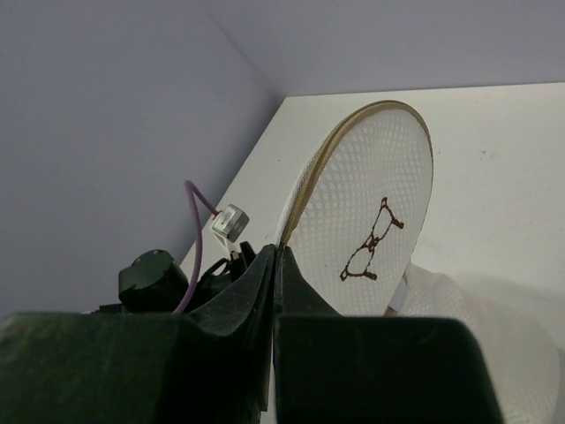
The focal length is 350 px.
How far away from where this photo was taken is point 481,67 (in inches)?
22.92

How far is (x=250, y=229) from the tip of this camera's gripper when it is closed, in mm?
619

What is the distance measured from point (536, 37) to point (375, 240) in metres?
0.502

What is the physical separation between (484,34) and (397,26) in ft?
0.454

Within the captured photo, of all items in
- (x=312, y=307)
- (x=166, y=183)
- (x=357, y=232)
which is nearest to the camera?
(x=312, y=307)

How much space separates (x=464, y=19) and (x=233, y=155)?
0.608 meters

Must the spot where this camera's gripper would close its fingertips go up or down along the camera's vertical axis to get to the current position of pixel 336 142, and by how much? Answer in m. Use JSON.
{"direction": "up", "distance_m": 0.051}

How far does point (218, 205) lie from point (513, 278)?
0.655 m

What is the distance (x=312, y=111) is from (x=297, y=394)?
87.2 cm

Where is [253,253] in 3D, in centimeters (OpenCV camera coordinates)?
(-4.3, 5.3, 42.1)

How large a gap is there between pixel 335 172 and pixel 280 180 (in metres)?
0.626

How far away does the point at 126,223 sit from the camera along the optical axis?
30.52 inches

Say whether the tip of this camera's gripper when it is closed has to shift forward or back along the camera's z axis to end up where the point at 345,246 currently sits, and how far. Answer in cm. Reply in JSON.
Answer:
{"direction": "forward", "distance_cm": 3.8}

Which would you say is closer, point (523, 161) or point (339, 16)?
point (523, 161)

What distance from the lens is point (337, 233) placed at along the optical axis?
0.181 m

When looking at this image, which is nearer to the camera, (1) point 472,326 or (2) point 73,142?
(1) point 472,326

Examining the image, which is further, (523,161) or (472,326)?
(523,161)

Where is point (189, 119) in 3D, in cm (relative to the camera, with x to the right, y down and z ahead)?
(-24.2, -21.8, 83.6)

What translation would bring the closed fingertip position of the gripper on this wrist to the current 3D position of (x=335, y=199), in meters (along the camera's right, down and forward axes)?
(0.028, -0.024, 0.024)

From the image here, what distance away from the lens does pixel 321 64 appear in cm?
78.2

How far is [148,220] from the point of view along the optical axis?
0.808m

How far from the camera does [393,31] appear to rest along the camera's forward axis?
608mm

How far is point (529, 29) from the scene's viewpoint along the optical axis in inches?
19.31

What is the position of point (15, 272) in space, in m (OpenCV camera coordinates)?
(-0.516, 0.117, 0.646)

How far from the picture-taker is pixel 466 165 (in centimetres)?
54.2

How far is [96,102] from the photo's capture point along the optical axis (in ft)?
2.273

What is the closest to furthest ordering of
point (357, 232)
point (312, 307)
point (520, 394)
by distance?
point (312, 307)
point (357, 232)
point (520, 394)
